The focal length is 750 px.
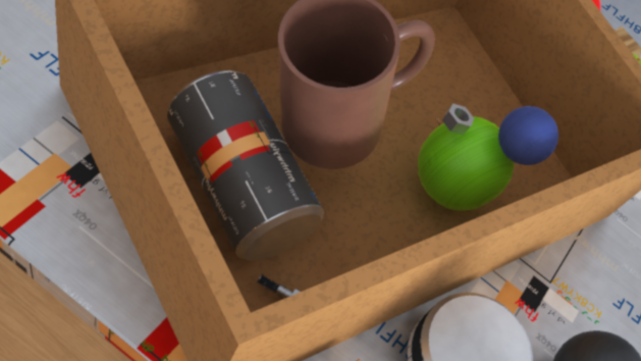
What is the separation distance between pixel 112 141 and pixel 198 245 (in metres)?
0.12

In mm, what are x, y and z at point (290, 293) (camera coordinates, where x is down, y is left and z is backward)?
(78, 20, -518)

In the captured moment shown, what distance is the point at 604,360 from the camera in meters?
0.49

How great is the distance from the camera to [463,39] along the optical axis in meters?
0.70

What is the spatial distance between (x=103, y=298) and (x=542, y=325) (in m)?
0.32

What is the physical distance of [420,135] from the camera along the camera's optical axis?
0.63 metres

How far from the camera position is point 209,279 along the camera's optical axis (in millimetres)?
393

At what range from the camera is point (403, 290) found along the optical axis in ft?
1.54

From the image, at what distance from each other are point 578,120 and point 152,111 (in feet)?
1.14

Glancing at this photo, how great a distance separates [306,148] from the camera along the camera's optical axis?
510 mm

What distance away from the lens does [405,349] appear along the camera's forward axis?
532 mm

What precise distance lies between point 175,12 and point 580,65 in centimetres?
32.2

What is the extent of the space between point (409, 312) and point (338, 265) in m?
0.06

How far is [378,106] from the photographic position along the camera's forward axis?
0.47 metres

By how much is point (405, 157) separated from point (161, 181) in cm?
25.4

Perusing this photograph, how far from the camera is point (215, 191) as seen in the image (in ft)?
1.66

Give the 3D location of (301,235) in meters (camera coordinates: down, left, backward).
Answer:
(0.038, 0.013, -0.524)

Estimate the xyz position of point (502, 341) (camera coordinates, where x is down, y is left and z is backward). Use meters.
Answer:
(0.112, -0.127, -0.515)
